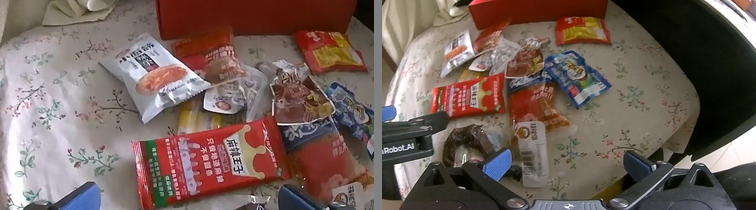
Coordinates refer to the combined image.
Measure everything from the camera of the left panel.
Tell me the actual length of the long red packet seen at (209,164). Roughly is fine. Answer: 13 centimetres
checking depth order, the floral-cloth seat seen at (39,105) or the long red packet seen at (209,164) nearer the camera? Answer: The long red packet
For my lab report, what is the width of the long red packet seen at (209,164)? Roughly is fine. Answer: 6 centimetres
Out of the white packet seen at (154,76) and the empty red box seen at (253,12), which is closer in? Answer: The white packet
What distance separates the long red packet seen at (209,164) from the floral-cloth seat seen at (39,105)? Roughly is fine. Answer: 21 centimetres
